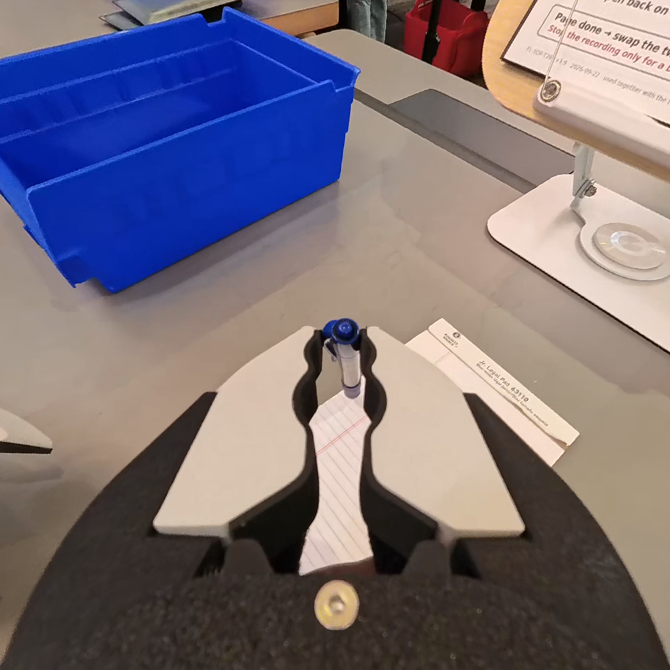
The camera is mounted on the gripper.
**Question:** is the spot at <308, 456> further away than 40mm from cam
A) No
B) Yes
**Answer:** B

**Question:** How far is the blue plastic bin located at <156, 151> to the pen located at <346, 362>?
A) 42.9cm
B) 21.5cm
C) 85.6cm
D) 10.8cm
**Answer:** B

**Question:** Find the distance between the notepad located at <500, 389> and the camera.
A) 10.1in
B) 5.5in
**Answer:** A

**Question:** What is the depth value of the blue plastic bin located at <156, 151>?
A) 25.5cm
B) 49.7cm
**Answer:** A

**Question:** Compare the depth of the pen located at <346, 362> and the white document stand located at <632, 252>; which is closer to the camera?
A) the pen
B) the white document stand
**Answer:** A

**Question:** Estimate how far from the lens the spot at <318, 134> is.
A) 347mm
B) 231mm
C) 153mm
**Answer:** A

